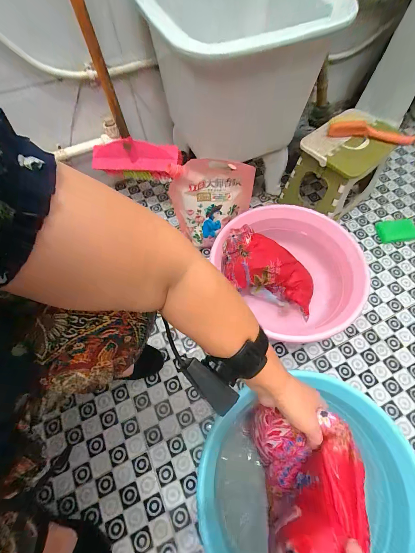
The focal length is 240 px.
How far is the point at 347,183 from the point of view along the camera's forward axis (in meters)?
0.616

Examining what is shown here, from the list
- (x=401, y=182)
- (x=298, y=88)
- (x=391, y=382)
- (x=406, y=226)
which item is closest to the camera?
(x=391, y=382)

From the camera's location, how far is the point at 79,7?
0.482 metres

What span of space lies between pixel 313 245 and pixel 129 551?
75.7cm

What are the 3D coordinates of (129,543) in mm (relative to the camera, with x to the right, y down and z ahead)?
(-142, 496, 403)

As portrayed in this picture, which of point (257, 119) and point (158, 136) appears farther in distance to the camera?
point (158, 136)

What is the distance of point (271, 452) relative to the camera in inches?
12.94

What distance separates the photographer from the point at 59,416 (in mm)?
508

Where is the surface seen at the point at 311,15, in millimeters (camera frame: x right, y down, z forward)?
(198, -480, 488)

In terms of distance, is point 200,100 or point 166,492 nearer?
point 166,492

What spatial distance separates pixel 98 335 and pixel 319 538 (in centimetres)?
29.0

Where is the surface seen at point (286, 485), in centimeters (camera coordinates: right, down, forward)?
(11.2, 29.7, 30.5)

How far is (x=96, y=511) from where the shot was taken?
0.429 metres

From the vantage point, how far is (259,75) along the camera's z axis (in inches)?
20.06

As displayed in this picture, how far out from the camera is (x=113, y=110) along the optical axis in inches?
23.64

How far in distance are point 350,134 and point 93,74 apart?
0.635m

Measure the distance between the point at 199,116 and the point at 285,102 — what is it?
0.662ft

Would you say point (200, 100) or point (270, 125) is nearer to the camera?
point (200, 100)

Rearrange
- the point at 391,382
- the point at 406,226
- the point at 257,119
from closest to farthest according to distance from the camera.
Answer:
the point at 391,382
the point at 257,119
the point at 406,226

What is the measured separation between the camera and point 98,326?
0.217 metres

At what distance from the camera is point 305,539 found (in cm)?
20.7

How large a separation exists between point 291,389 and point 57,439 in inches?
20.41

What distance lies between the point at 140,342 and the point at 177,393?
0.314 m
